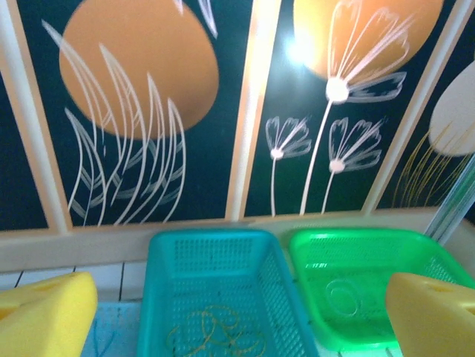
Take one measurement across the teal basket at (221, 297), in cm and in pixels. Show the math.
True size ≈ 26.3 cm
Edge pixels: (144, 293), (297, 293)
Size in the image = 297 - 144 = 153 px
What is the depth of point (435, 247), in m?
0.681
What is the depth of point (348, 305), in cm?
62.3
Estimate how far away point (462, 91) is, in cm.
59.8
